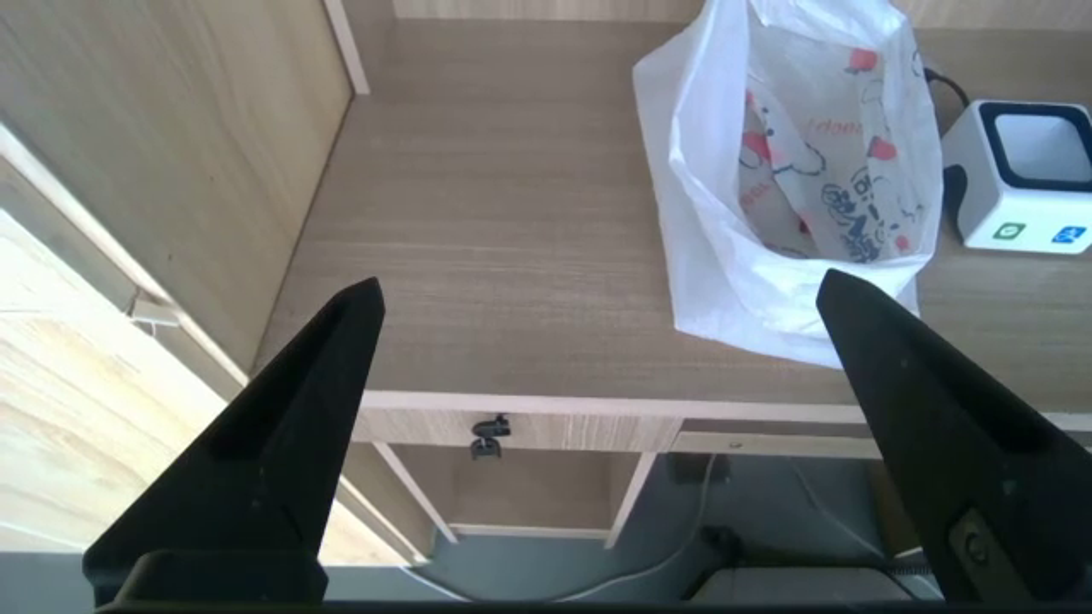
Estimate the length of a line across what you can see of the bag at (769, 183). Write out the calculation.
True size: about 19.3 cm
Edges: (657, 202), (938, 155)
Size in the image = sqrt((938 - 657)^2 + (202 - 155)^2) = 285 px
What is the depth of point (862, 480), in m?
1.031
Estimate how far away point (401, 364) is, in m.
0.394
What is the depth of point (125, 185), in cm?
27.5
